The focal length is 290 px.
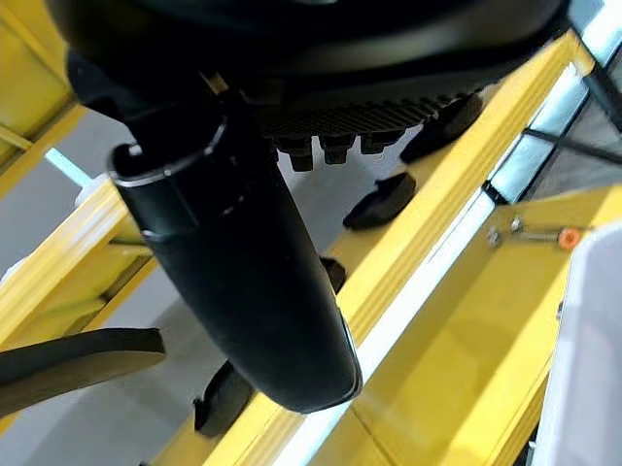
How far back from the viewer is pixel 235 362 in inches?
2.97

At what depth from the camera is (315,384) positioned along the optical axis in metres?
0.082

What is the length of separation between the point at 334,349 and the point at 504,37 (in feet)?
0.250

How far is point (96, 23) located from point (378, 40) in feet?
0.153

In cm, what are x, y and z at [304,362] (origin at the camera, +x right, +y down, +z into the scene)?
(-0.1, 3.2, 7.6)

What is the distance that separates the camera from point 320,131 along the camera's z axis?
0.255ft

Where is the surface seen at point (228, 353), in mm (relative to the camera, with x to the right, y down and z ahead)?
(-20, 28, 73)

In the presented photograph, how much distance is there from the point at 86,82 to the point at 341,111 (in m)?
0.048

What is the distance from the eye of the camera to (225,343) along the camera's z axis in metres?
0.071

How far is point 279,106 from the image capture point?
61mm

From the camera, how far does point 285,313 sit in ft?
0.219

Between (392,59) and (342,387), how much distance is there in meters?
0.084

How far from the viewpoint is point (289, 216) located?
0.064 metres

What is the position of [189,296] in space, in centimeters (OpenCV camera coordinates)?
(-2.6, 1.2, 6.4)

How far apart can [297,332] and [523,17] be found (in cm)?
7.5

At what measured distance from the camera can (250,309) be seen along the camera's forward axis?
0.064m

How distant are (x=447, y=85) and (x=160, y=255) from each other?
65mm

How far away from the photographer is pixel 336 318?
0.081 meters
